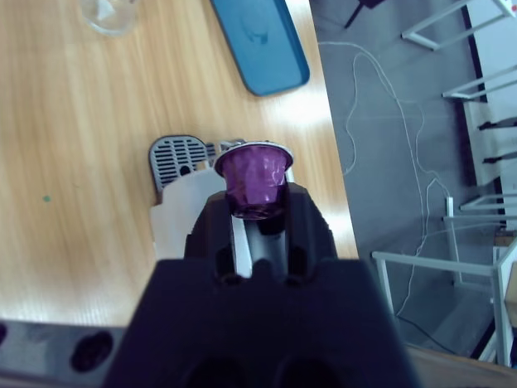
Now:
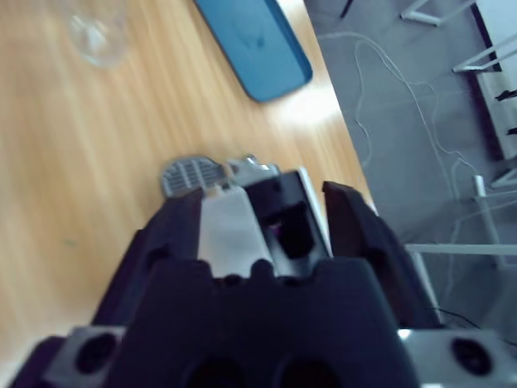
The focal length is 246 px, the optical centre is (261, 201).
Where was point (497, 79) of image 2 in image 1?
[482, 109]
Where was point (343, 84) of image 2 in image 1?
[338, 91]
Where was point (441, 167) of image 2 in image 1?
[417, 184]
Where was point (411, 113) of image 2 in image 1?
[397, 130]
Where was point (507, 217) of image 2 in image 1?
[471, 240]
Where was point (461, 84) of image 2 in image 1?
[448, 109]
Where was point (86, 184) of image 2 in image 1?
[77, 148]
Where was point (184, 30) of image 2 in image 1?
[192, 13]
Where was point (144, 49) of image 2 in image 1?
[151, 25]
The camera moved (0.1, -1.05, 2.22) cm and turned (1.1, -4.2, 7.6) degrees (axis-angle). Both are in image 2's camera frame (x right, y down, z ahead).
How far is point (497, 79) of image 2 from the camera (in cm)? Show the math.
In image 1: (482, 109)
Lens distortion: too large to triangulate
Depth: about 254.0 cm
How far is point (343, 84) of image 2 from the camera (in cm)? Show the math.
In image 1: (338, 91)
Lens distortion: small
With the camera's turn undone = (338, 91) rotated by (-1.1, 4.2, -7.6) degrees = (342, 84)
Parallax in x = 342 - 343 = -1 px, too small to triangulate
Depth: about 160.7 cm
